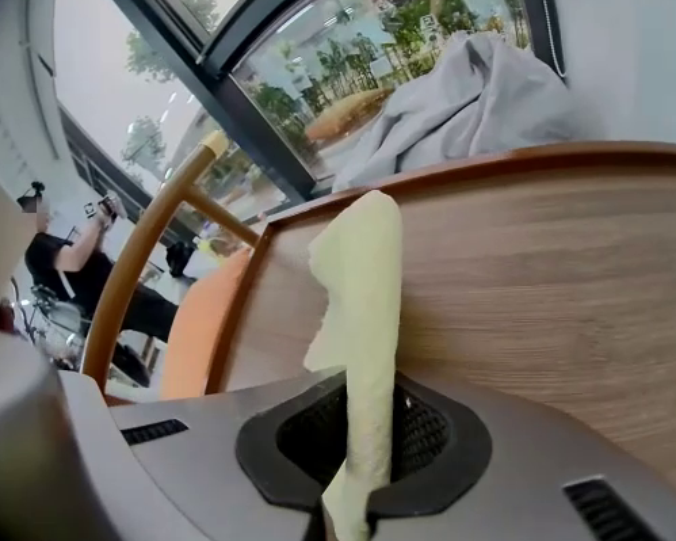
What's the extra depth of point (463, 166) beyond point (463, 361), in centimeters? 3.5 centimeters.
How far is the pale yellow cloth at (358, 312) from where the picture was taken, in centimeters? 8.5 centimeters.
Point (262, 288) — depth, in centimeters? 22.5 centimeters.
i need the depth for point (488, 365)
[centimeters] 7.8 centimeters.
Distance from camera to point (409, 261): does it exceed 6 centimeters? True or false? True.
